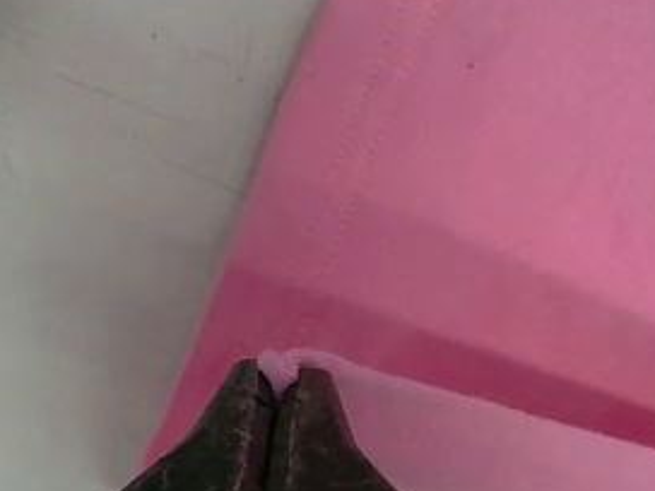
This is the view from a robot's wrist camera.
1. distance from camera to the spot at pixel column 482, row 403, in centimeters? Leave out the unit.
20.6
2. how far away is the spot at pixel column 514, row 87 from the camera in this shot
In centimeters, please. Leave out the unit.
19.9
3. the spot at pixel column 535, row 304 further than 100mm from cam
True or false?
True.
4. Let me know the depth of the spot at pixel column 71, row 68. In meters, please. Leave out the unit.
0.208
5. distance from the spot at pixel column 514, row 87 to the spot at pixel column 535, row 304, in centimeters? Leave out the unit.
4.6
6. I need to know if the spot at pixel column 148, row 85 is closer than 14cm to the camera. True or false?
False.
